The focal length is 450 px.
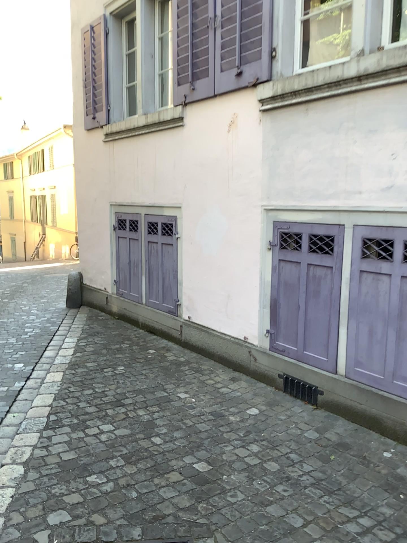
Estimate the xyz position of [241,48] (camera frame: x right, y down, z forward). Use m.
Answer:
(0.32, -1.91, 3.89)

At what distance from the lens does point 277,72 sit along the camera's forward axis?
373 centimetres

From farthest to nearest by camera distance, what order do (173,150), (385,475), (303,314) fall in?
(173,150), (303,314), (385,475)

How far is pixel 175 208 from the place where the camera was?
4.93 meters

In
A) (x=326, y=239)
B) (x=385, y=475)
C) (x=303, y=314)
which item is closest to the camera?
(x=385, y=475)

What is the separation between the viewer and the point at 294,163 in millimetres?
3594

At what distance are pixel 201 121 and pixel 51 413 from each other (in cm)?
301

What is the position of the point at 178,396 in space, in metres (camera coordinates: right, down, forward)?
(-0.21, 1.03, 3.66)

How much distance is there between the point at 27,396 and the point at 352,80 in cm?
334

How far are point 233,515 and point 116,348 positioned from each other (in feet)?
9.30

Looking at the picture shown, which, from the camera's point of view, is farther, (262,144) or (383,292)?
(262,144)

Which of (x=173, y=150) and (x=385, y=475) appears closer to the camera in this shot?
(x=385, y=475)

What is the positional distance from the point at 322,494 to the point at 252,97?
3075 mm

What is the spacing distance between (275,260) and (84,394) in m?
1.91

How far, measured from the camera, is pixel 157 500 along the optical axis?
7.50 ft

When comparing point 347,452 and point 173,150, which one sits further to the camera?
point 173,150

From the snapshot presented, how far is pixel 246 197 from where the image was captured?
406cm

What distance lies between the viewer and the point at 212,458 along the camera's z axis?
9.00 ft

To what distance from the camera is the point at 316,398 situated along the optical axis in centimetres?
360

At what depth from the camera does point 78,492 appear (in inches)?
90.4

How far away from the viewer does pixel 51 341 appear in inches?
195

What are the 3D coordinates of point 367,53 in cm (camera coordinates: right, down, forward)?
(111, -148, 308)

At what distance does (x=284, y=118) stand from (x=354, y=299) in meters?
1.54
